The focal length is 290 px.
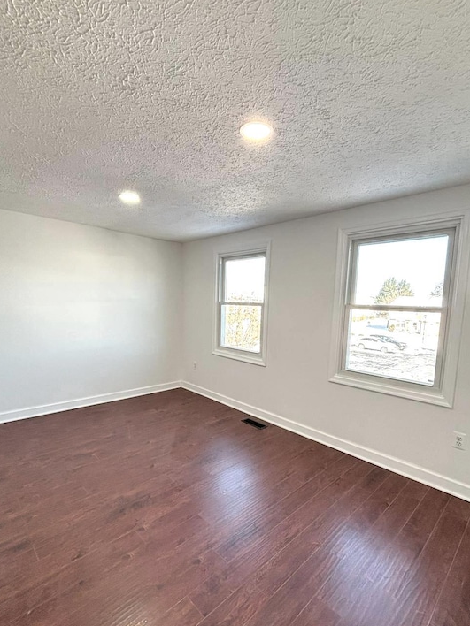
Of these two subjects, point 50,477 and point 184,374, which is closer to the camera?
point 50,477

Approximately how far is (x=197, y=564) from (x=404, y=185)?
3.03 meters

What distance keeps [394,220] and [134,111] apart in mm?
2237

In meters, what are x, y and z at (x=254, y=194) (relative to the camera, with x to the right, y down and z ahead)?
(0.18, -1.05, 2.77)

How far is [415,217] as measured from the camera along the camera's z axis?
2.56 m

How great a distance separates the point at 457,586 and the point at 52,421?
13.2 ft

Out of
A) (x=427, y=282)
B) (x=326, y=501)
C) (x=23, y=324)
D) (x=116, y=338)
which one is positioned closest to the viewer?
(x=326, y=501)

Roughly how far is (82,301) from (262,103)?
3518mm

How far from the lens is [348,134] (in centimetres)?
174

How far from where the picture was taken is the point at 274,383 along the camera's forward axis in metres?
3.63

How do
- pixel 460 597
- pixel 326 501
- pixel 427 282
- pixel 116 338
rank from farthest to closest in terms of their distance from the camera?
pixel 116 338
pixel 427 282
pixel 326 501
pixel 460 597

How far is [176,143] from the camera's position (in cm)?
190

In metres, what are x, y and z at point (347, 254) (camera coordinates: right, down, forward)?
(1.14, -0.58, 3.01)

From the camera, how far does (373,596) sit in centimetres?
139

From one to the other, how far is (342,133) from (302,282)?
5.84ft

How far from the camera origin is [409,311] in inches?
102

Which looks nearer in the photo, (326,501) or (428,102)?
(428,102)

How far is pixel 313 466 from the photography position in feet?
8.54

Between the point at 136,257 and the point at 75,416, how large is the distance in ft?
7.87

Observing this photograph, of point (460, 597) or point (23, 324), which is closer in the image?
point (460, 597)

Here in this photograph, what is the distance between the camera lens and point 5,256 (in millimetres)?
3517

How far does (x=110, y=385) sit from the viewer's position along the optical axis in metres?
4.37

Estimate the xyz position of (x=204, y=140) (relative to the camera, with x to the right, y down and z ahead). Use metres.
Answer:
(-0.18, -1.02, 1.86)
